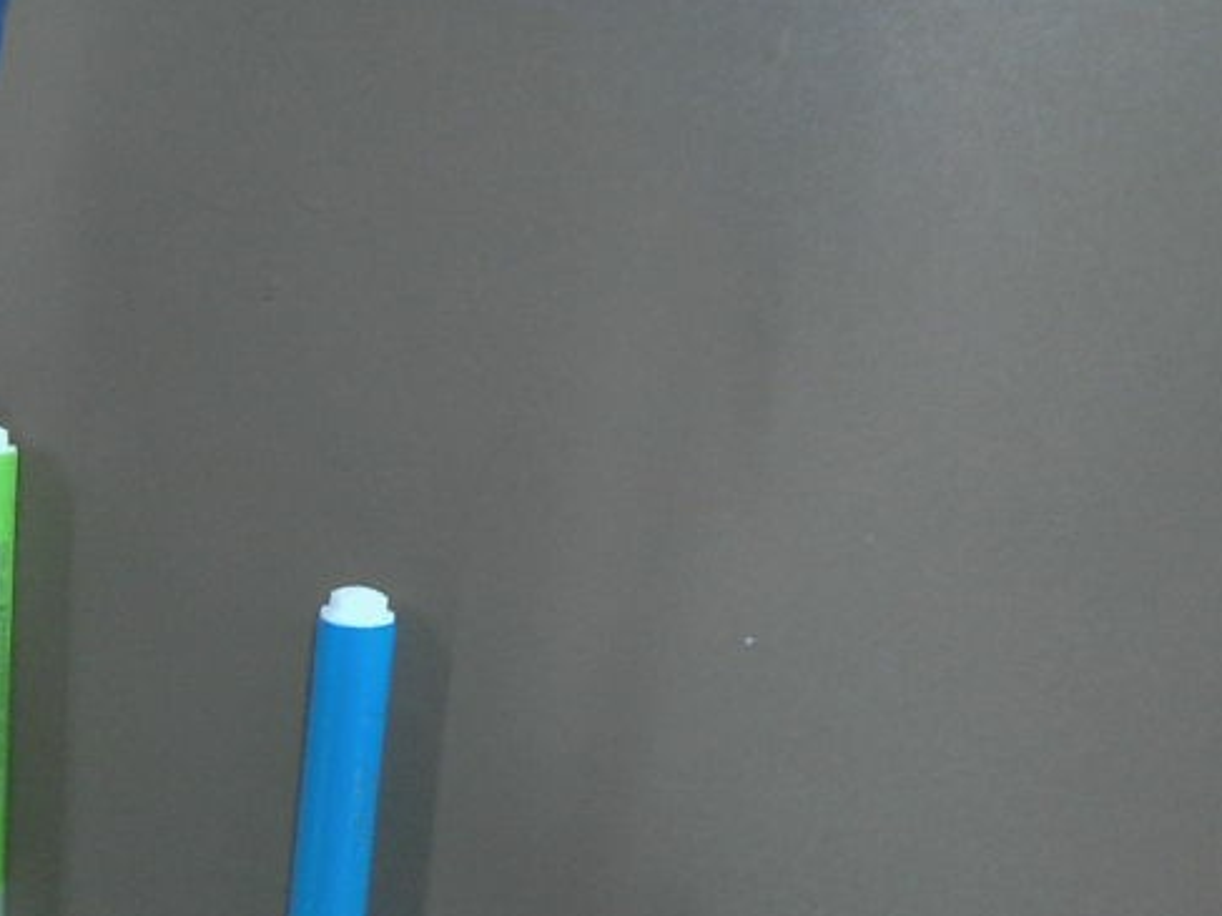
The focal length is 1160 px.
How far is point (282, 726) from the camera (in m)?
0.248
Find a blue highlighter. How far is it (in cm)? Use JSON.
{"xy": [352, 658], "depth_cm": 23.4}
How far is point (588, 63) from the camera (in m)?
0.252
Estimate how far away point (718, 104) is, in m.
0.250
